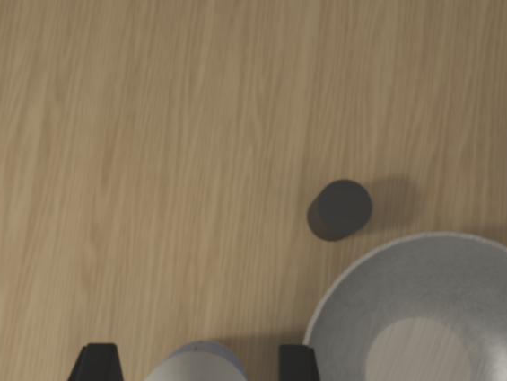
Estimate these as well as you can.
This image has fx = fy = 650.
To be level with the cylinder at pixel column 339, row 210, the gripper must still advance 25.8 cm.
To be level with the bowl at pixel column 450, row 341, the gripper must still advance 23.7 cm.
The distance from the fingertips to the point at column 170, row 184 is 35.6 cm.
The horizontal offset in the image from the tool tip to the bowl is 15.0 cm right.
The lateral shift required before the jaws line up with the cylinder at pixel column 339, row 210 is 6.1 cm right.
